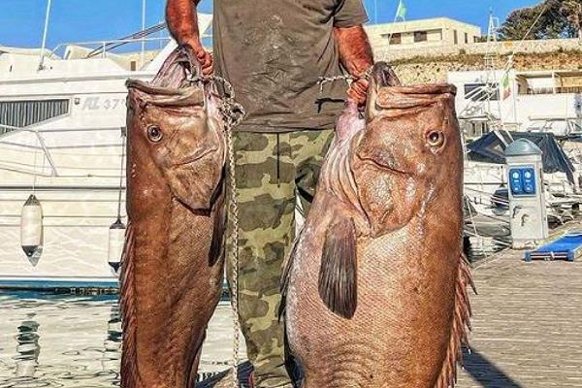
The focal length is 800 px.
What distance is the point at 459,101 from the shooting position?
3472cm

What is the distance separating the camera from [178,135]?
2.84 meters

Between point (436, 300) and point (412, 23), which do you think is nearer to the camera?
point (436, 300)

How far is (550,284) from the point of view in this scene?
10.4 meters

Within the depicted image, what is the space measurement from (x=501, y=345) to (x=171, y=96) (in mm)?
4746

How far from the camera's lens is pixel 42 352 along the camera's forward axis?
998cm

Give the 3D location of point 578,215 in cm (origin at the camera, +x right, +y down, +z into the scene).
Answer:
(793, 60, 2212)

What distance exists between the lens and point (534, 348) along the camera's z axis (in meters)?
6.56

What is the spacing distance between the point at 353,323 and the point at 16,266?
13474mm

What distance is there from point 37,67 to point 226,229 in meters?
16.4

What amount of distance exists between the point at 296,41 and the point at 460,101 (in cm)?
3225

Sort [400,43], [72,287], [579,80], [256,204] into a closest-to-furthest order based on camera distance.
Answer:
[256,204] < [72,287] < [579,80] < [400,43]

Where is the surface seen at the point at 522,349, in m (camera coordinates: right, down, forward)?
(1.89, 1.27, 6.54)

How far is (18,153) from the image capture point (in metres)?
15.6

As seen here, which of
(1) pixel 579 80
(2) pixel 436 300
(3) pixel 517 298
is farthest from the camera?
(1) pixel 579 80

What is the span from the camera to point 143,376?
2.92 metres

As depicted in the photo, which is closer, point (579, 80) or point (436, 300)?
point (436, 300)

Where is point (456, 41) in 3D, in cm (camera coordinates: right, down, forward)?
(1432, -1323, 6950)

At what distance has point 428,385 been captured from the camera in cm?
269

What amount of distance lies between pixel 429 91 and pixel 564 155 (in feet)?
73.7

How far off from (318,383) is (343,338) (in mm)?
208

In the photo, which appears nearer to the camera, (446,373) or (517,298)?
(446,373)

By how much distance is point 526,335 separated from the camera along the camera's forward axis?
719 centimetres
